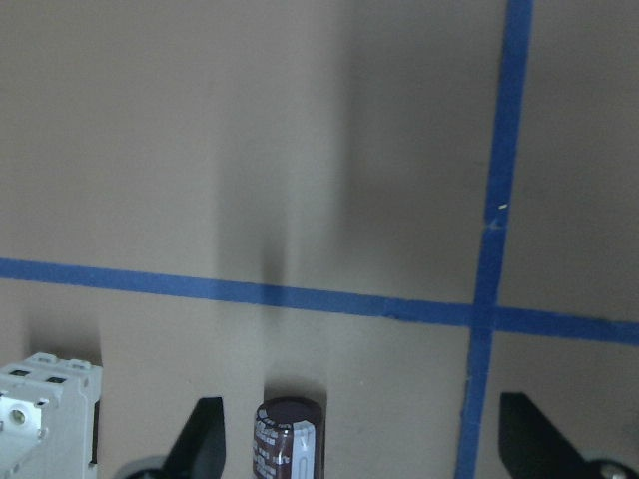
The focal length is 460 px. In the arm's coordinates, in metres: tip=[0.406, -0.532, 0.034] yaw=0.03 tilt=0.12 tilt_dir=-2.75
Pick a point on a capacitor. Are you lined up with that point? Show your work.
Capacitor: pixel (290, 423)
Spot straight below the gripper: (361, 355)
Gap right in the picture ≈ -0.029 m
Gap up in the picture ≈ -0.020 m
Picture right, in the arm's axes = (cos(yaw), sin(yaw)) = (cos(0.03), sin(0.03)) = (1.000, 0.030)
Picture up, in the arm's axes = (-sin(yaw), cos(yaw)) = (-0.030, 1.000)
Move = gap right × picture right + gap up × picture up = -0.029 × (1.000, 0.030) + (-0.020) × (-0.030, 1.000) = (-0.028, -0.021) m
New position = tip + move = (0.406, -0.532) + (-0.028, -0.021) = (0.378, -0.553) m
Distance to move = √((-0.028)² + (-0.021)²) = 0.035 m
Lined up (within 0.02 m)? 0.035 ≥ 0.02, so no
